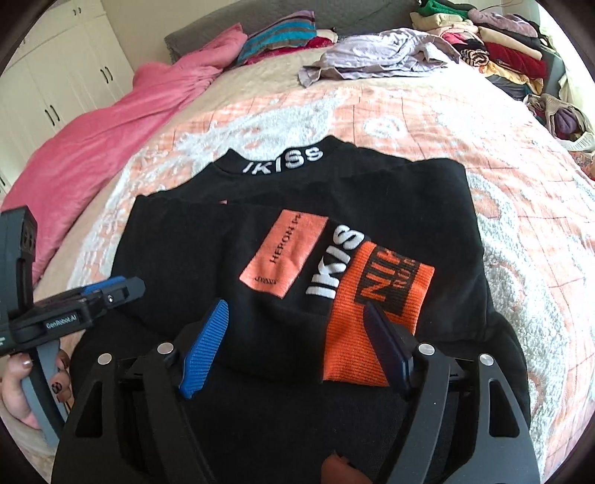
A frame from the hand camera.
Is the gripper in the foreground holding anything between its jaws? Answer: No, its jaws are open and nothing is gripped between them.
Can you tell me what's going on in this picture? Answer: A black garment with white lettering and orange patches lies folded on a patterned bedspread in front of a gripper, with more clothes piled at the far end of the bed.
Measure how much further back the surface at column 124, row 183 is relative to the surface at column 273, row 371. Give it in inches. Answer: 11.9
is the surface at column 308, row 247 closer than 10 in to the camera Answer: yes
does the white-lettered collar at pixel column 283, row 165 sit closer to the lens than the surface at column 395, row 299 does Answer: no
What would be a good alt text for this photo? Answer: A gripper reaches over dark folded clothing on a bed.
